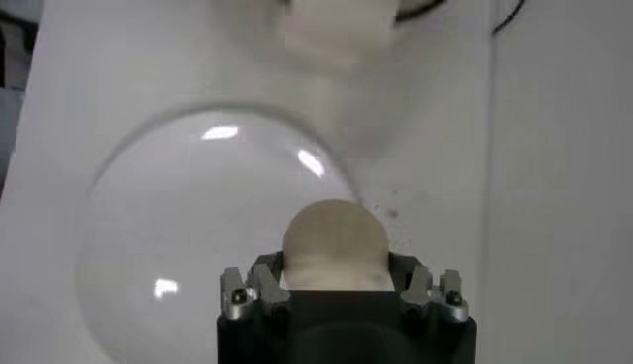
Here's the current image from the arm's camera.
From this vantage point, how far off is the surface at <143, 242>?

approx. 13.9 in

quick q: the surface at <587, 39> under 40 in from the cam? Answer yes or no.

yes

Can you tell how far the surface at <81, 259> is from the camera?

approx. 13.0 in

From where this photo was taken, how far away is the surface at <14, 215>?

approx. 13.0 in

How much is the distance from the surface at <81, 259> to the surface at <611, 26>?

approx. 24.3 in

